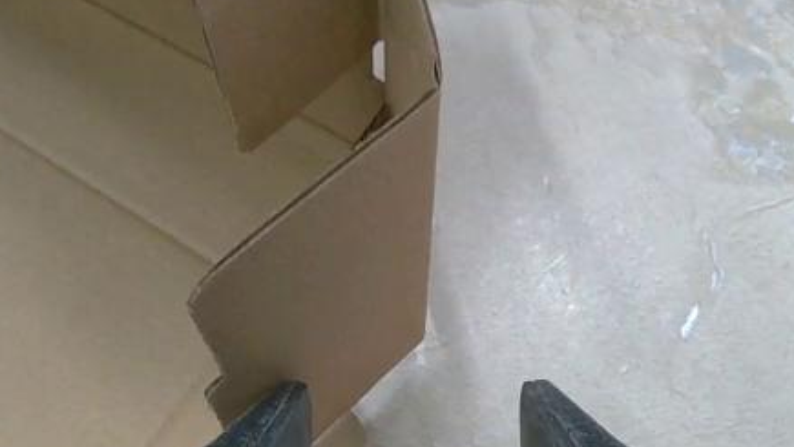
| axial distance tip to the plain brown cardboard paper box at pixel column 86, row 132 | 10 centimetres |
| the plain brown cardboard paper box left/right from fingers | left: 10 centimetres |
